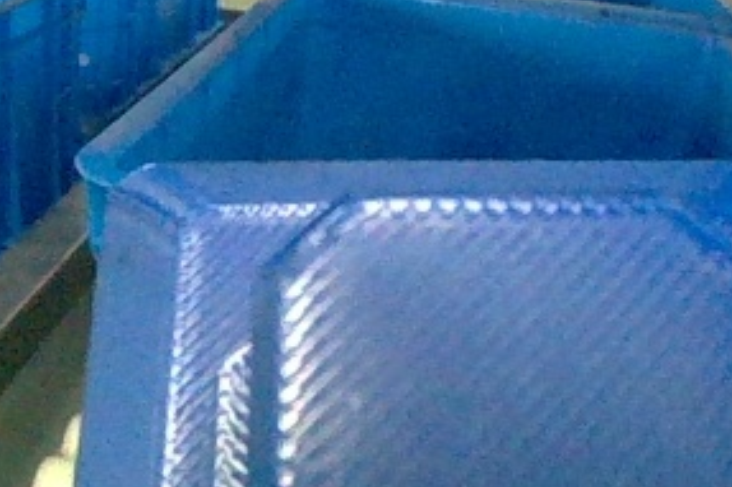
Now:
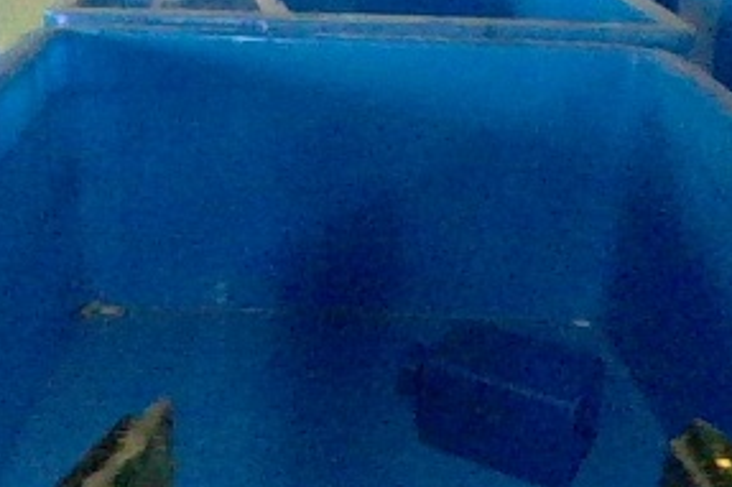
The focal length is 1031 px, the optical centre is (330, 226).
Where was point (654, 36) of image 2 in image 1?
[728, 28]
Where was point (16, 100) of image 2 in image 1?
[275, 26]
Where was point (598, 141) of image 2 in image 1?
[675, 100]
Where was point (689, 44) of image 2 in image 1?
out of view
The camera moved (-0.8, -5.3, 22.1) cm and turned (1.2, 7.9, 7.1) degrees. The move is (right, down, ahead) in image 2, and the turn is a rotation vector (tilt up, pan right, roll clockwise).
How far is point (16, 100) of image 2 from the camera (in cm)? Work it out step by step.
In image 1: (275, 26)
Lens distortion: small
Corrected for the turn = (275, 26) rotated by (-1.2, -7.9, -7.1) degrees = (108, 62)
Parallax in x = 108 - 16 = 92 px
Pixels from centre = 108 - 330 = -222 px
Depth = (focal length * move right - pixels from centre * move ahead) / parallax = (1031 * (-0.8) - (-222) * 22.1) / 92 = (-824.8 - (-4906.2)) / 92 = 4081.4 / 92 = 44.4 cm
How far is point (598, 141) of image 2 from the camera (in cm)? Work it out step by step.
In image 1: (675, 100)
Lens distortion: small
Corrected for the turn = (675, 100) rotated by (-1.2, -7.9, -7.1) degrees = (507, 94)
Parallax in x = 507 - 598 = -91 px
Pixels from centre = 507 - 330 = 177 px
Depth = (focal length * move right - pixels from centre * move ahead) / parallax = (1031 * (-0.8) - 177 * 22.1) / (-91) = (-824.8 - 3911.7) / (-91) = -4736.5 / (-91) = 52.0 cm
